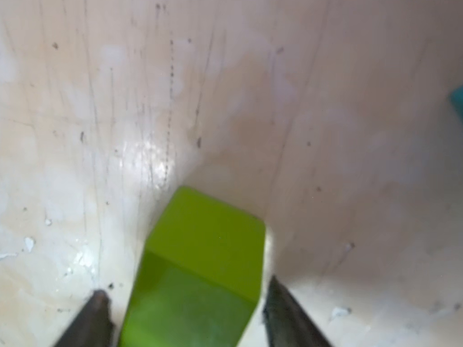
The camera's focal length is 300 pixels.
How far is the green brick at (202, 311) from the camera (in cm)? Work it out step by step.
Real size: about 2.9 cm
Edges: (132, 292), (246, 324)
Size in pixels = sqrt((246 - 132)^2 + (324 - 292)^2) = 118 px
Depth = focal length * real size / size in pixels = 300 * 2.9 / 118 = 7.4 cm
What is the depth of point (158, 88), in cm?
9.1
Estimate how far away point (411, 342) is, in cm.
9.3
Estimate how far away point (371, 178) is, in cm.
8.2
